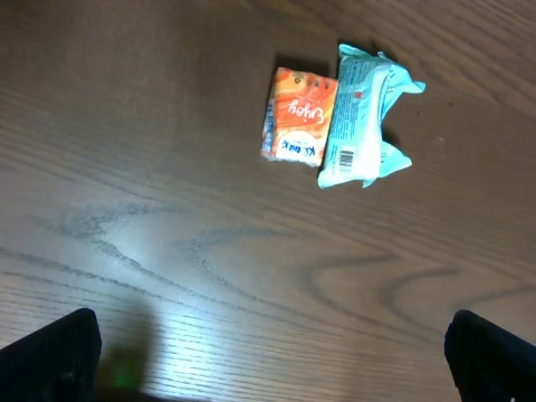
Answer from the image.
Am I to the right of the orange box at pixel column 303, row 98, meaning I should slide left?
no
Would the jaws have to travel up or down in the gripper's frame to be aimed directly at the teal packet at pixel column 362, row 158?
down
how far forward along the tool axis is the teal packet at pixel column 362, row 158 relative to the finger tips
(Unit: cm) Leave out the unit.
22.8
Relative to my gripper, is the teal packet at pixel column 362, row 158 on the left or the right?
right
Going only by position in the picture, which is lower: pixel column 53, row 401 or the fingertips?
pixel column 53, row 401
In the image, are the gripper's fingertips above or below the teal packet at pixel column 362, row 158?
below
